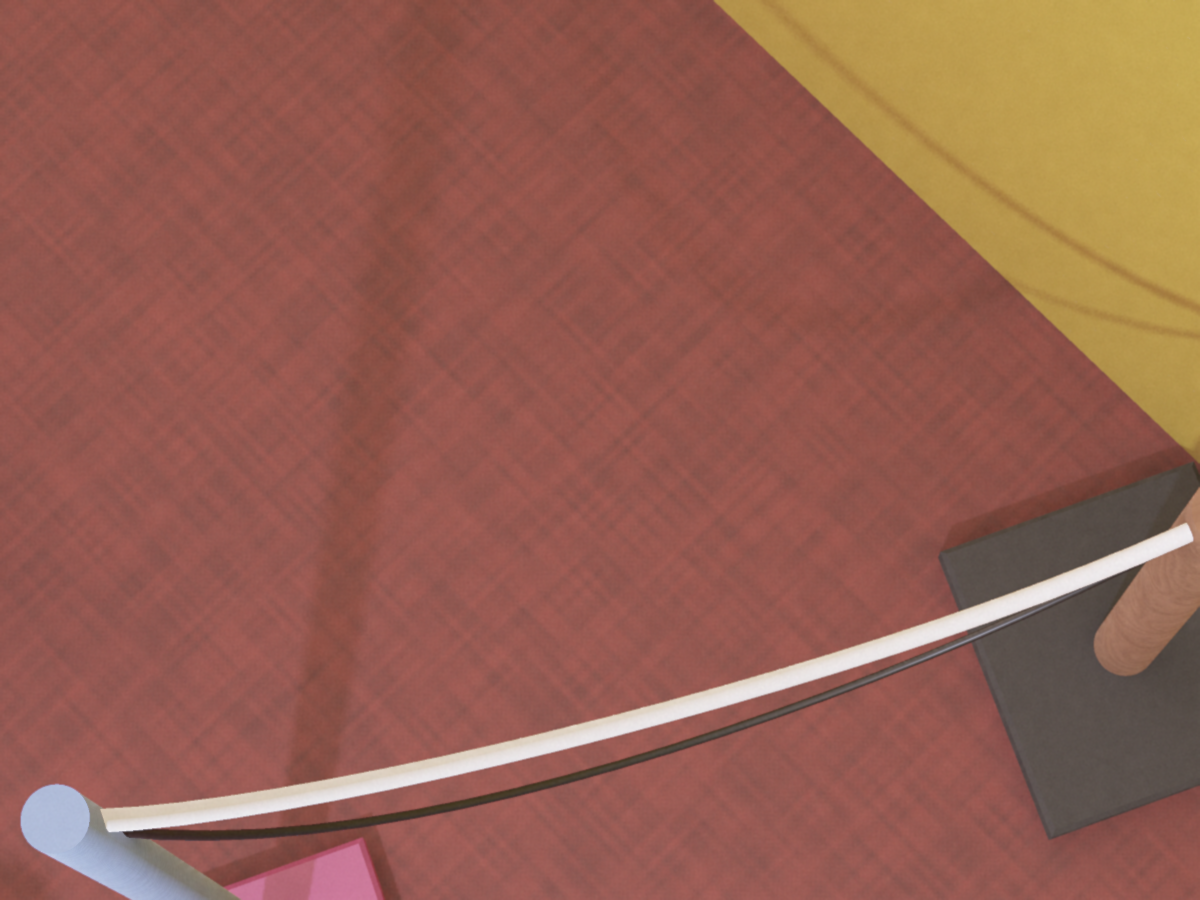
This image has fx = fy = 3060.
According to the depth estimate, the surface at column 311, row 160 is 1.248 m from the camera.
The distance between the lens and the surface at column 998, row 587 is 1.183 m.
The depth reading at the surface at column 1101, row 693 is 1.172 m.
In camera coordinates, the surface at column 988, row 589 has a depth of 1.183 m.
